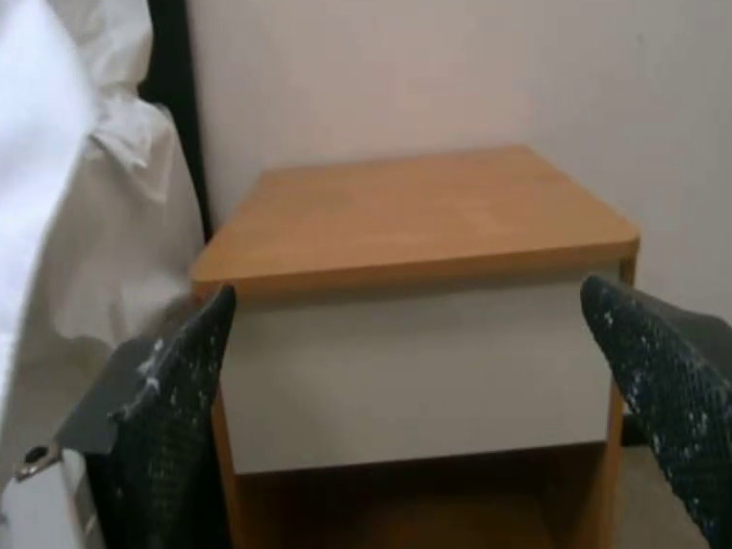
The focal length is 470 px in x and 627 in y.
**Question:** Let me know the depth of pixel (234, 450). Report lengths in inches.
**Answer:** Approximately 18.6 in

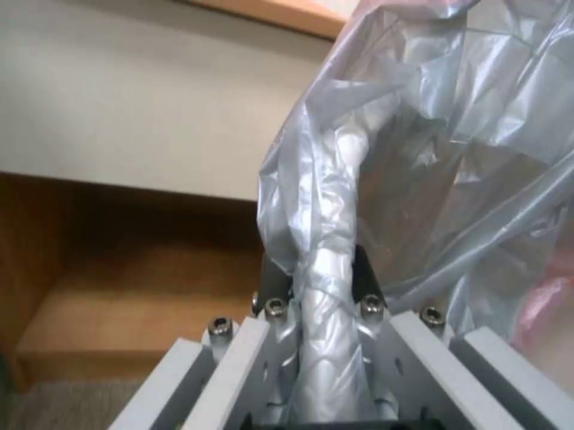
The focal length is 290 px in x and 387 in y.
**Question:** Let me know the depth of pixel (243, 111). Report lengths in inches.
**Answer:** Approximately 12.2 in

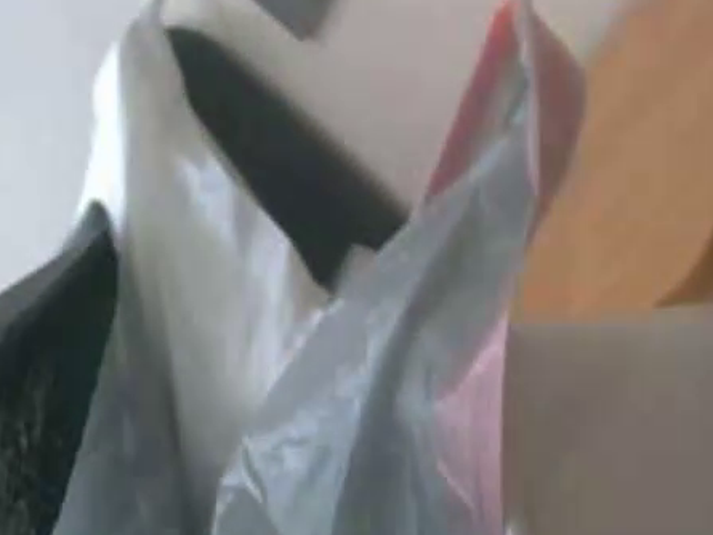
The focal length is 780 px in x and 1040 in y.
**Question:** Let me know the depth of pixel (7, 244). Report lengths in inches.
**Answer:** Approximately 52.3 in

